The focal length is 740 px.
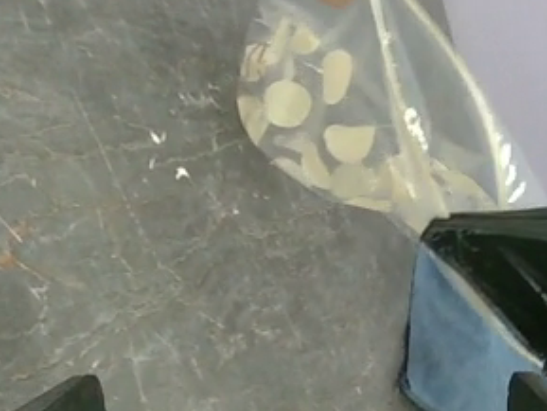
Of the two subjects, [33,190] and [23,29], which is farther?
[23,29]

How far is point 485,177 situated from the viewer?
13.62 inches

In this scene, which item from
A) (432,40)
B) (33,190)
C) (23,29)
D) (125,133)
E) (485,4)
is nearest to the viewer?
(432,40)

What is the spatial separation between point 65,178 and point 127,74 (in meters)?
0.09

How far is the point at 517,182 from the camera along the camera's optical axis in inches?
14.06

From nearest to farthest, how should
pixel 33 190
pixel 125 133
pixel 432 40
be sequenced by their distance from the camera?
pixel 432 40 → pixel 33 190 → pixel 125 133

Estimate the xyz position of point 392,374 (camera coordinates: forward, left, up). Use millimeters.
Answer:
(549, -91, -128)

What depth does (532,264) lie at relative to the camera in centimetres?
32.1

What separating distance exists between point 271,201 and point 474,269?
190mm

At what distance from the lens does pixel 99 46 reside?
16.54 inches

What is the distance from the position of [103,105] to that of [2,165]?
3.06 inches

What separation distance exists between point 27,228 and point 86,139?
0.07 metres

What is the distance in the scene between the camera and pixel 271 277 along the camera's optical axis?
472 millimetres

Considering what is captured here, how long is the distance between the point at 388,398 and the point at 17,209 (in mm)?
312

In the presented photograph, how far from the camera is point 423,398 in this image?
538 millimetres

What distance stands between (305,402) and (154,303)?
0.13m

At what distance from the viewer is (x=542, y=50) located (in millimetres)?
852

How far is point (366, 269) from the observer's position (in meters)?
0.57

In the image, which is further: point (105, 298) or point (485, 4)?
point (485, 4)

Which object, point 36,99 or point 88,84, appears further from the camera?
point 88,84

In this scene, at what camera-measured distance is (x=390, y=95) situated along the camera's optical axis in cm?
33.2

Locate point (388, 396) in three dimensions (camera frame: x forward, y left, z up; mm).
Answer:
(536, -86, -143)

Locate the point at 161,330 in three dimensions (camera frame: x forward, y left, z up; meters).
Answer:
(0.387, 0.058, -0.066)
